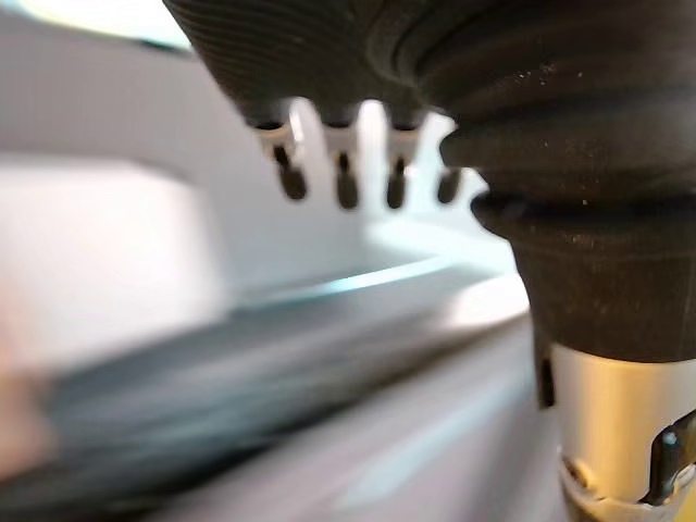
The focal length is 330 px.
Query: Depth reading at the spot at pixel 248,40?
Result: 2.8 inches.
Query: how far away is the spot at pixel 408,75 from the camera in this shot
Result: 2.8 inches.
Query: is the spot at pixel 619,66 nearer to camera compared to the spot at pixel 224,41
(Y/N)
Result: Y.
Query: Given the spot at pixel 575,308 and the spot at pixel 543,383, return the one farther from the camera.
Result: The spot at pixel 543,383.
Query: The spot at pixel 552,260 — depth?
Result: 2.5 inches.
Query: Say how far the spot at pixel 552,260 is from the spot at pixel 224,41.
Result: 3.2 inches.
